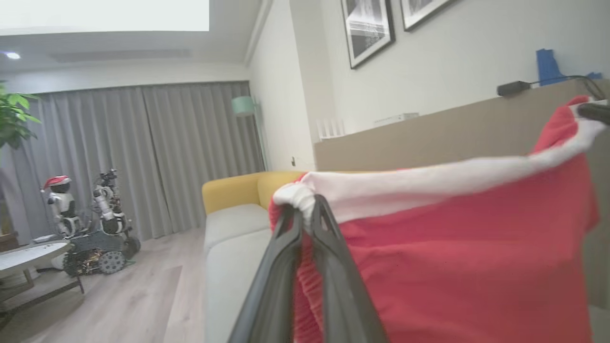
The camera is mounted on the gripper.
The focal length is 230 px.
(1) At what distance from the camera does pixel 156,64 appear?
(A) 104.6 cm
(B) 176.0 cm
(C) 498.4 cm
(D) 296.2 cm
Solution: D
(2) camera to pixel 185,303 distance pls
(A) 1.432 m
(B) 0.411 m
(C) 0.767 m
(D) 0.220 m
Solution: A
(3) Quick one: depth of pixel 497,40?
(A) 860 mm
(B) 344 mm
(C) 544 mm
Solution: A
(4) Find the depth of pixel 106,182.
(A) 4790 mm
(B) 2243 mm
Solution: B
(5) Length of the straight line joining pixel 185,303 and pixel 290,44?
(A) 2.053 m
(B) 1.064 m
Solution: A
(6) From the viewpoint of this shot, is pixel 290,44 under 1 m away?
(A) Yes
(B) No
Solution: B
